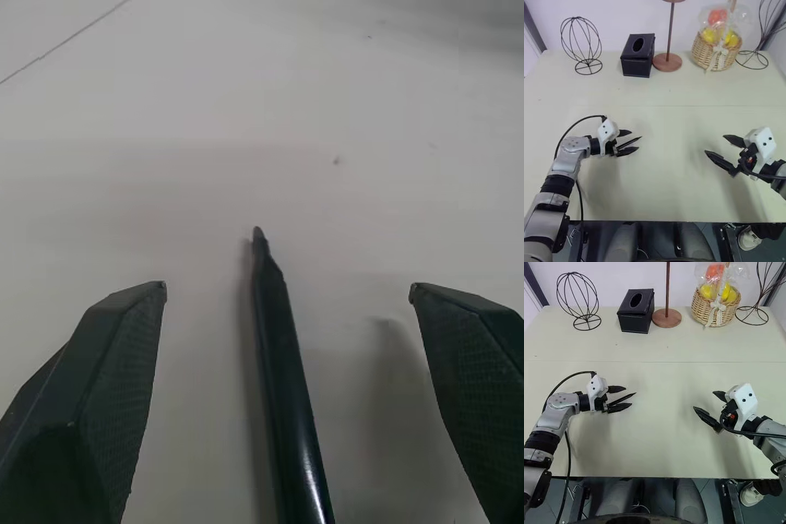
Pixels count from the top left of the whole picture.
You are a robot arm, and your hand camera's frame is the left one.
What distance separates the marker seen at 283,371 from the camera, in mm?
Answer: 94
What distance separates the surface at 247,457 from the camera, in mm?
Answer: 92
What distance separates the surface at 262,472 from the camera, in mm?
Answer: 91
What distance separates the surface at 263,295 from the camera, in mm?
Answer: 106
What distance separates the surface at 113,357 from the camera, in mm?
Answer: 67
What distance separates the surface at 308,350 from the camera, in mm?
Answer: 107
